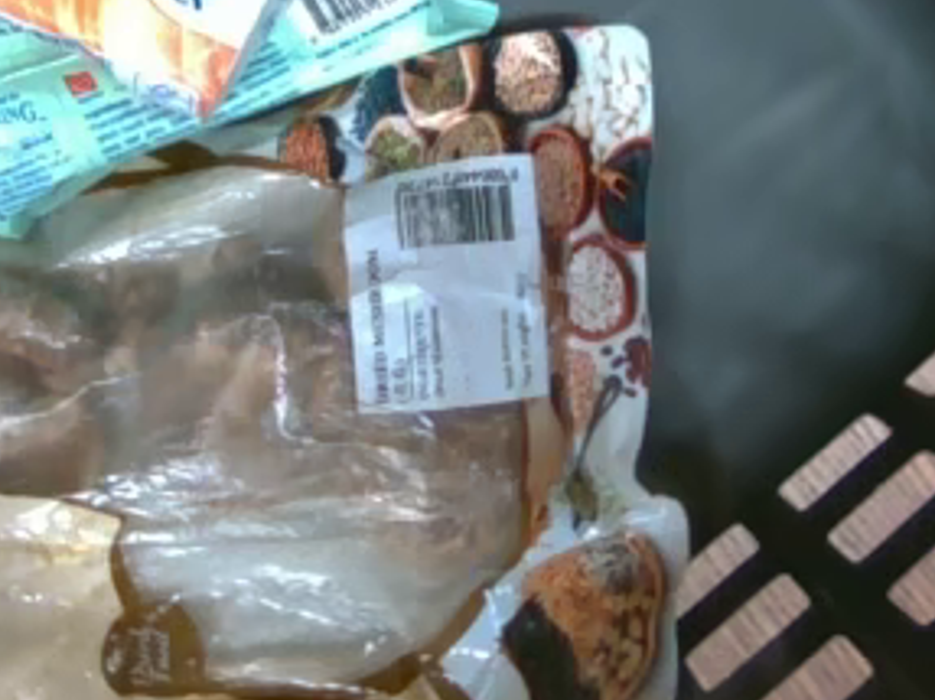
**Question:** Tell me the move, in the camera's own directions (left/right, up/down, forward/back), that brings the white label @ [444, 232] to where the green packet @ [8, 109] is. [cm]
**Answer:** 8.6 left; 2.5 up; 0.9 back

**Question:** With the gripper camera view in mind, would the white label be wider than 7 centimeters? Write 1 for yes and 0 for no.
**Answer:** 0

